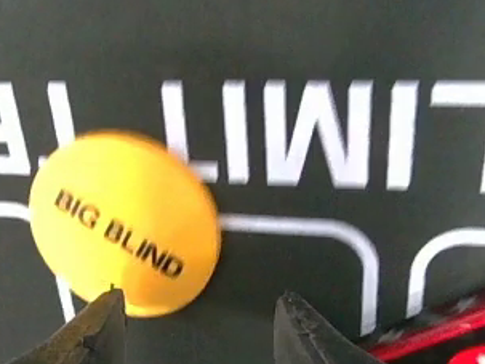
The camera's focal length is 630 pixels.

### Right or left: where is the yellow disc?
Left.

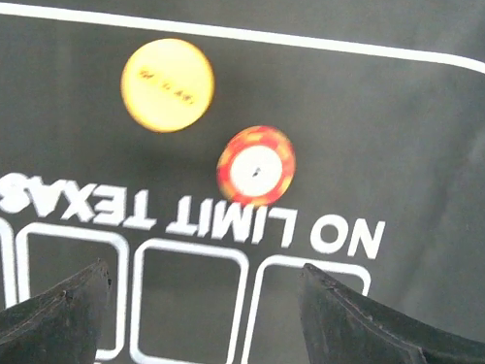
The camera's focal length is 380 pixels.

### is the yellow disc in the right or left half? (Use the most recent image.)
Left.

